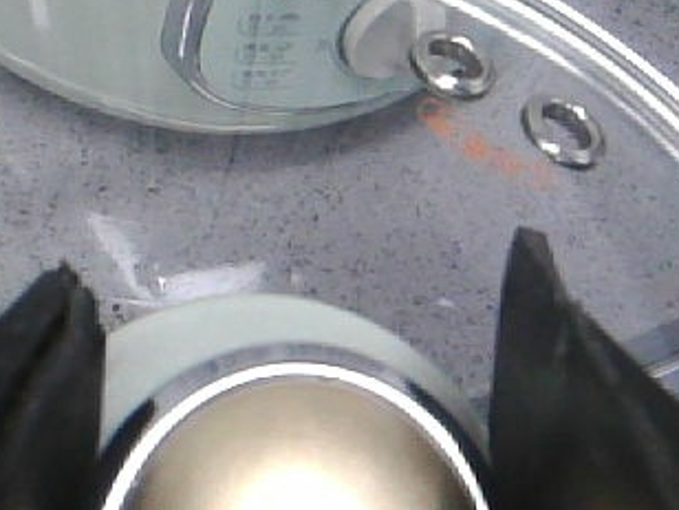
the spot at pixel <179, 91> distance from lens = 31 cm.
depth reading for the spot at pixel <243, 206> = 36 cm.
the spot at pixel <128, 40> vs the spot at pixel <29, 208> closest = The spot at pixel <128, 40>.
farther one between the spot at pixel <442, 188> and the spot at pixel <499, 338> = The spot at pixel <442, 188>.
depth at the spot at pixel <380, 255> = 36 cm.
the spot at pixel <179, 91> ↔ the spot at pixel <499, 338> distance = 21 cm.
